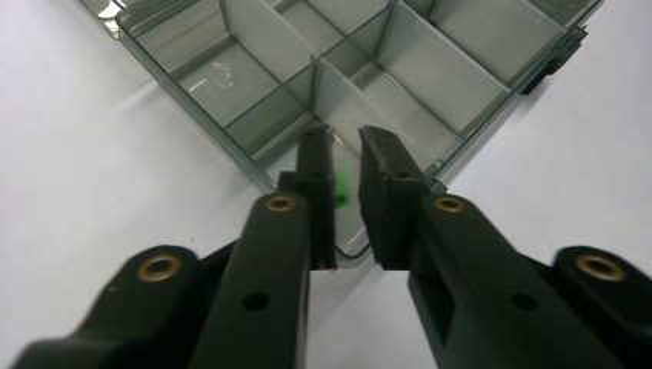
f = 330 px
Input: If I'm looking through this camera, how far away is pixel (386, 28)? Answer in cm. Reply in plain English.
Output: It's about 15.9 cm away.
Input: If I'm looking through this camera, how far away is pixel (312, 73)? Answer in cm. Reply in plain English.
Output: It's about 13.6 cm away.
Input: If I'm looking through this camera, how far away is pixel (446, 332)? Answer in cm. Reply in plain English.
Output: It's about 6.7 cm away.
Input: If I'm looking through this camera, how far away is pixel (449, 94)? Answer in cm. Reply in plain English.
Output: It's about 16.1 cm away.
